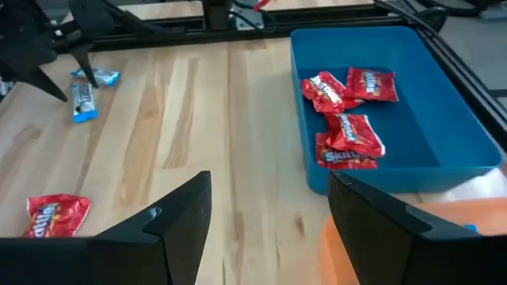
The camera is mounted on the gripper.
Q1. Which way, up or down in its own camera frame, should the end effector shift to point directly at the red candy seen at [57, 210]?
A1. Down.

Q2. The blue tray seen at [442, 151] is on the left or the right of the end effector?
A2. Right.

Q3. For the next grasp on the red candy seen at [57, 210], shift left or shift right?
A3. Left.

Q4. How far is the blue tray seen at [442, 151] beyond where the jaws currently end, along the gripper axis? [inches]
A4. 7.7 inches.

Q5. Given the gripper's current pointing direction, how far ahead of the fingertips is the red candy seen at [57, 210]? [inches]
A5. 5.4 inches.

